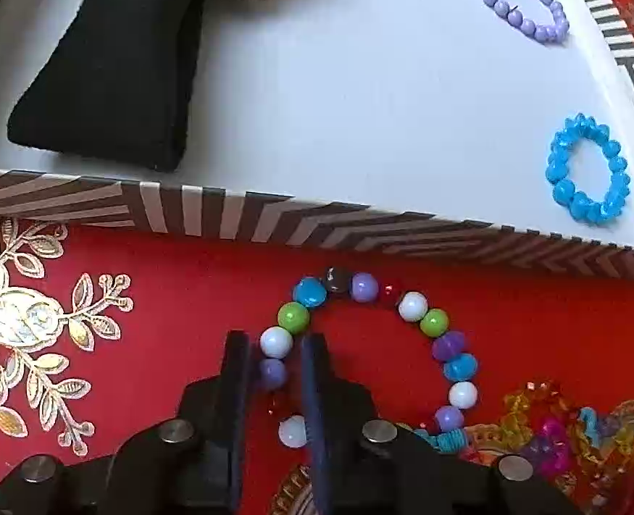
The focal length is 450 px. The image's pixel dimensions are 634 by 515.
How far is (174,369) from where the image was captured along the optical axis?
0.405ft

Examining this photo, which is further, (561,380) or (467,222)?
(561,380)

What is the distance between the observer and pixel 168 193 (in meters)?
0.101

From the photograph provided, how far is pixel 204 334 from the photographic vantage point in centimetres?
12.9

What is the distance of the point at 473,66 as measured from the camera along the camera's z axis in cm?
19.2

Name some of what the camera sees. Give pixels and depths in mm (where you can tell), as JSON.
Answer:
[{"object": "striped tray", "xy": [206, 212], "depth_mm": 111}, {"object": "blue bracelet", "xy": [587, 171]}, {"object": "black pouch", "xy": [119, 59], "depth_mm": 114}, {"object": "purple bracelet", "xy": [525, 4]}, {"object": "multicolour bead bracelet", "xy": [445, 348]}]

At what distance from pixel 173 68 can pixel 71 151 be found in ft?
0.131

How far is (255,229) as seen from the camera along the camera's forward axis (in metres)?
0.125

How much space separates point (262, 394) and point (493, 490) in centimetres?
7.5

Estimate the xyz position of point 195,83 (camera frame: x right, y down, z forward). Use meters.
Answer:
(-0.044, -0.064, 0.152)

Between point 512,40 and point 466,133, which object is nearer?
point 466,133

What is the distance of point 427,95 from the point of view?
0.177 m

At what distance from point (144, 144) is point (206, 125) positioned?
0.114ft

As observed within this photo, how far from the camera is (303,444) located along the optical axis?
12.1cm

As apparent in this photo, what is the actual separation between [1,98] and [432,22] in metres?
0.197

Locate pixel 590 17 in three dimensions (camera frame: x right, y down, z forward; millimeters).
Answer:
(188, -156, 227)

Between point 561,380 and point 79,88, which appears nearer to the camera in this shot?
point 79,88

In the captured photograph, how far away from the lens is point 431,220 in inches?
4.50
